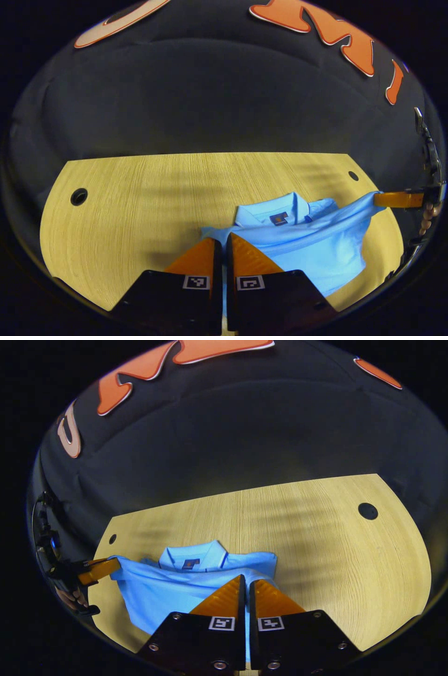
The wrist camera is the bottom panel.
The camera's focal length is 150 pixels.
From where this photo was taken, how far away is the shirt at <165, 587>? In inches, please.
8.9 in
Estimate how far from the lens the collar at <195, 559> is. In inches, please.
11.6 in
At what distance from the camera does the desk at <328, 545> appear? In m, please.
0.212 m
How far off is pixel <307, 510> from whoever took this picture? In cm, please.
28.3 cm
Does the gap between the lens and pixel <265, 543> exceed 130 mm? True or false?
True
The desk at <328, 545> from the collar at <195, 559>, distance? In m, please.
0.264 m
